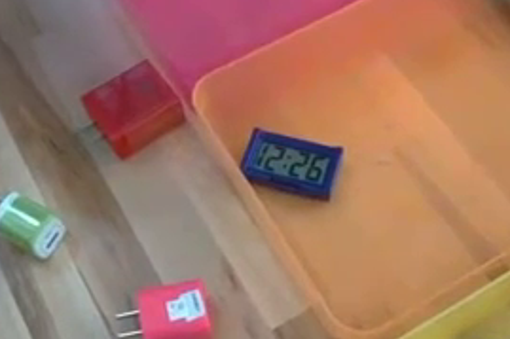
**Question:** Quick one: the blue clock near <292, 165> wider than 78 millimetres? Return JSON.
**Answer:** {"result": false}

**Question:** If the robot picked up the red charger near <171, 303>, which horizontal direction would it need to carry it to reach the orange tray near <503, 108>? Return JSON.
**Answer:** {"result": "right"}

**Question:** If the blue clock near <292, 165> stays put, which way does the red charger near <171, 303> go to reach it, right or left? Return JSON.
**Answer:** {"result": "right"}

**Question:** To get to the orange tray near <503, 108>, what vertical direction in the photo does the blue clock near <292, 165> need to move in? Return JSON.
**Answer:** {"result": "up"}

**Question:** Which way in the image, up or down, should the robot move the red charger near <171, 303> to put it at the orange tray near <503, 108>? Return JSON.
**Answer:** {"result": "up"}

